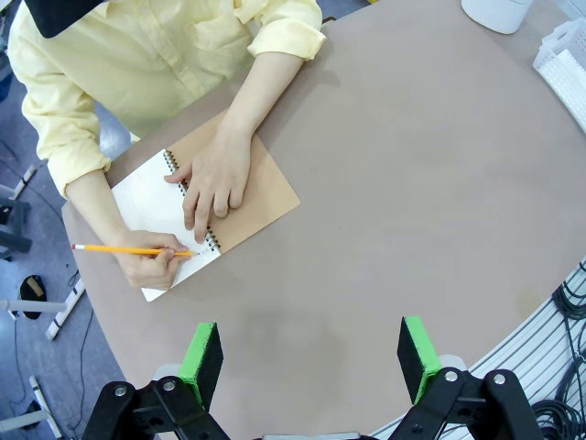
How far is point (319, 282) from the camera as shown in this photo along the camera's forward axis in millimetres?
449

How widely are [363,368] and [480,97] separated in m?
0.46

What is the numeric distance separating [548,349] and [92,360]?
1.89 metres

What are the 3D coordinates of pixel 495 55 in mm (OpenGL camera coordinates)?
(376, 310, -474)

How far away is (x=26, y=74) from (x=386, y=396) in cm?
74.2

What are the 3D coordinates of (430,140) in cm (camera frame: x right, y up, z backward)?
(21.1, 12.6, -46.3)

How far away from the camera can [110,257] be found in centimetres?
50.6

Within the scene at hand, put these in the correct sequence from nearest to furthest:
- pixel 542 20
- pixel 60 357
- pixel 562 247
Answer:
pixel 562 247
pixel 542 20
pixel 60 357

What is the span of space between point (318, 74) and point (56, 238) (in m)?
1.76

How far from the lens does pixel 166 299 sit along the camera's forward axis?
18.78 inches

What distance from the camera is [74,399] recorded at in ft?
4.61

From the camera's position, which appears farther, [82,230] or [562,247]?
[82,230]

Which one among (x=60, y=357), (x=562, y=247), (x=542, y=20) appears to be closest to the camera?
(x=562, y=247)

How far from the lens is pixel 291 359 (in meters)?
0.43

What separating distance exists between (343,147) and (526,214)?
304mm

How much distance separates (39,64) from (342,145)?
0.51 m

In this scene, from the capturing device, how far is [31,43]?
1.103 feet

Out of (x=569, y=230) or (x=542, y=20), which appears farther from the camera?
(x=542, y=20)

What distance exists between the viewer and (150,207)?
505mm

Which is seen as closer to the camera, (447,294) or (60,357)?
(447,294)

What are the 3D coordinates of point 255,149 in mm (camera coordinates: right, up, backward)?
(-56, 113, -500)

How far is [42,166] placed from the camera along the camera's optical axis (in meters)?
1.66

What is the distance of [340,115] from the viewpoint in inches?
19.36
